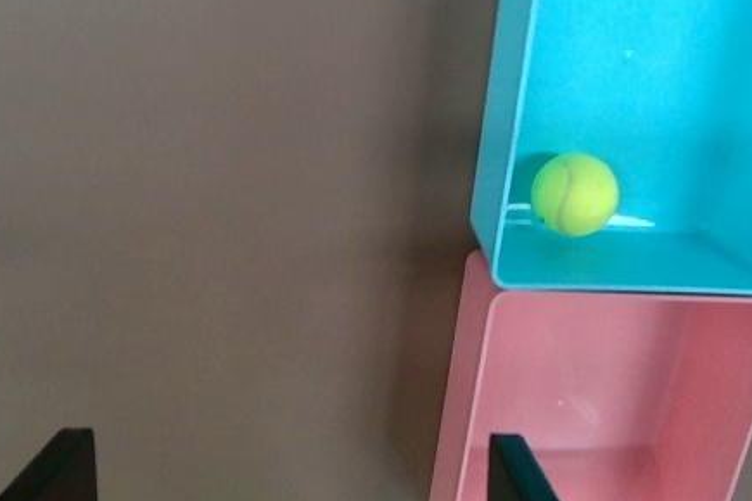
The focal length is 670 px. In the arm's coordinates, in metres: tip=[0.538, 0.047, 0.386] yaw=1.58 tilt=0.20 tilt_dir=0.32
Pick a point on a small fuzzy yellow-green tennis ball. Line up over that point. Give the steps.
Small fuzzy yellow-green tennis ball: pixel (576, 183)
Where the gripper would land: (290, 131)
Offset right in the picture: about 0.215 m
Offset up in the picture: about -0.035 m
Picture right, in the arm's axes = (cos(yaw), sin(yaw)) = (cos(1.58), sin(1.58)) = (-0.009, 1.000)
Picture up, in the arm's axes = (-sin(yaw), cos(yaw)) = (-1.000, -0.009)
Move = offset right * picture right + offset up * picture up = 0.215 * (-0.009, 1.000) + (-0.035) * (-1.000, -0.009) = (0.033, 0.215) m
New position = tip + move = (0.538, 0.047) + (0.033, 0.215) = (0.571, 0.262) m
Distance to move = sqrt(0.033^2 + 0.215^2) = 0.218 m
Already lined up (within 0.02 m)? 0.218 >= 0.02, so no
